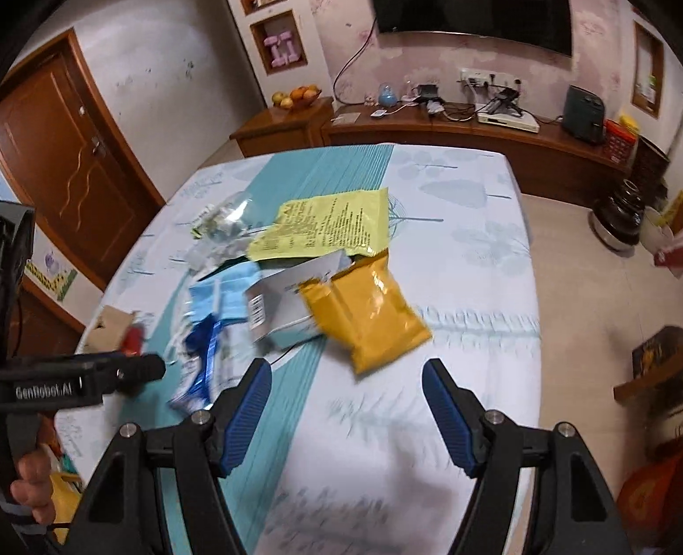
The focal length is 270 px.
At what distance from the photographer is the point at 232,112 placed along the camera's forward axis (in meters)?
2.40

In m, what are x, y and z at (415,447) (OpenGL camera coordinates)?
(0.051, -0.117, -0.157)

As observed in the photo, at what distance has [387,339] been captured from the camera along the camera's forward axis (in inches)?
7.45

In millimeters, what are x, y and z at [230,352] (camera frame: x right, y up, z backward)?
(-106, -70, -236)

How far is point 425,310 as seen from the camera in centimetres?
22.0

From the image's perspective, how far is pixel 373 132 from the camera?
120.3 cm

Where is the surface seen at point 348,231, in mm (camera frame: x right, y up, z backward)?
(7, 47, -272)

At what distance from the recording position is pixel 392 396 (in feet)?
0.60

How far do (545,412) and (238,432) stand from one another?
3.060 feet

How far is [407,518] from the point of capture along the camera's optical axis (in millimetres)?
124

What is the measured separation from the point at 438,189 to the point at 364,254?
0.476ft

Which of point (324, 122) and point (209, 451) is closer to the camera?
point (209, 451)

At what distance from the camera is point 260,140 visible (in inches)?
50.58

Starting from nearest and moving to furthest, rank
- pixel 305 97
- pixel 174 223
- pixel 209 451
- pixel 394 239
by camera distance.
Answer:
pixel 209 451 < pixel 394 239 < pixel 174 223 < pixel 305 97

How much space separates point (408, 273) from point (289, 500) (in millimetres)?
218

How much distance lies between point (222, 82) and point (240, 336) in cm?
307.9

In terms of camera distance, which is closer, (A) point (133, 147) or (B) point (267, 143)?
(B) point (267, 143)

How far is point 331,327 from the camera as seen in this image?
18.7 cm

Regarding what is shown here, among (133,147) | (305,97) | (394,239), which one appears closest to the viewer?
(394,239)

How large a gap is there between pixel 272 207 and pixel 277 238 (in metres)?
0.10

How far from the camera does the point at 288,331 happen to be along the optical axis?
21.0 cm

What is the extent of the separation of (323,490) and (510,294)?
22.1cm

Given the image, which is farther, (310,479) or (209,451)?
(310,479)
